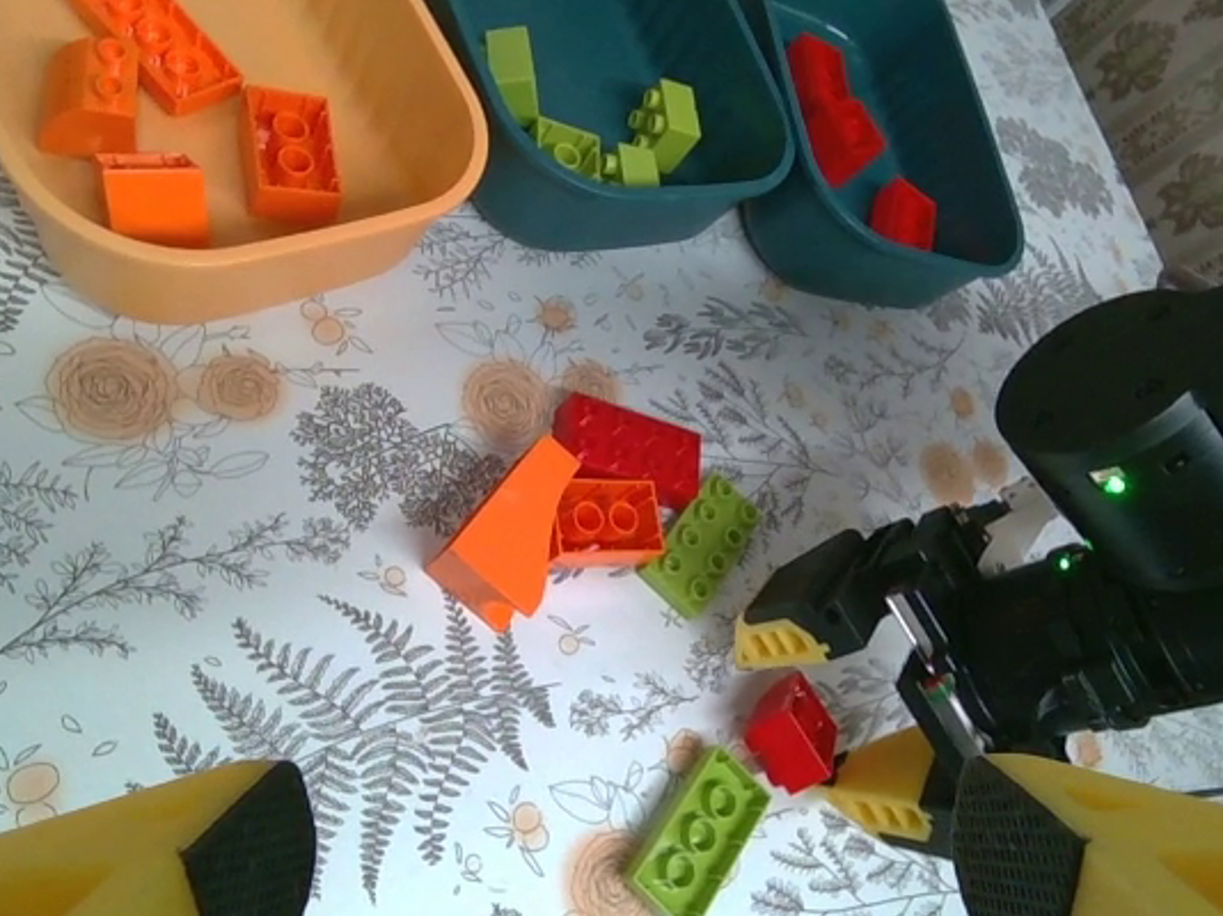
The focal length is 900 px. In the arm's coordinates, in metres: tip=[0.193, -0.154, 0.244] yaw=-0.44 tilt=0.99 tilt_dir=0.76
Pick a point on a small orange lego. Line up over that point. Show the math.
Small orange lego: pixel (90, 92)
Where the gripper would land: (276, 861)
Gap right in the picture ≈ -0.104 m
Gap up in the picture ≈ 0.243 m
Picture right, in the arm's axes = (cos(yaw), sin(yaw)) = (cos(-0.44), sin(-0.44)) = (0.905, -0.426)
Picture up, in the arm's axes = (-sin(yaw), cos(yaw)) = (0.426, 0.905)
Move = gap right · picture right + gap up · picture up = -0.104 · (0.905, -0.426) + 0.243 · (0.426, 0.905) = (0.009, 0.264) m
Goal = tip + move = (0.193, -0.154) + (0.009, 0.264) = (0.202, 0.110) m
Length of the move = √(0.009² + 0.264²) = 0.264 m
Lined up before the move (within 0.02 m)? 0.264 ≥ 0.02, so no
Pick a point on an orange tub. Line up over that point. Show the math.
Orange tub: pixel (310, 3)
Where the gripper would land: (276, 861)
Gap right in the picture ≈ -0.041 m, ignoring height (the point only appears right of the landing spot because of the viewpoint)
Gap up in the picture ≈ 0.345 m
Picture right, in the arm's axes = (cos(yaw), sin(yaw)) = (cos(-0.44), sin(-0.44)) = (0.905, -0.426)
Picture up, in the arm's axes = (-sin(yaw), cos(yaw)) = (0.426, 0.905)
Move = gap right · picture right + gap up · picture up = -0.041 · (0.905, -0.426) + 0.345 · (0.426, 0.905) = (0.110, 0.330) m
Goal = tip + move = (0.193, -0.154) + (0.110, 0.330) = (0.303, 0.176) m
Length of the move = √(0.110² + 0.330²) = 0.348 m
Lined up before the move (within 0.02 m)? 0.348 ≥ 0.02, so no
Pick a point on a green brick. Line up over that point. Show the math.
Green brick: pixel (690, 850)
Where the gripper would land: (276, 861)
Gap right in the picture ≈ 0.147 m
Gap up in the picture ≈ 0.004 m
Picture right, in the arm's axes = (cos(yaw), sin(yaw)) = (cos(-0.44), sin(-0.44)) = (0.905, -0.426)
Picture up, in the arm's axes = (-sin(yaw), cos(yaw)) = (0.426, 0.905)
Move = gap right · picture right + gap up · picture up = 0.147 · (0.905, -0.426) + 0.004 · (0.426, 0.905) = (0.135, -0.059) m
Goal = tip + move = (0.193, -0.154) + (0.135, -0.059) = (0.328, -0.213) m
Length of the move = √(0.135² + (-0.059)²) = 0.147 m
Lined up before the move (within 0.02 m)? 0.147 ≥ 0.02, so no
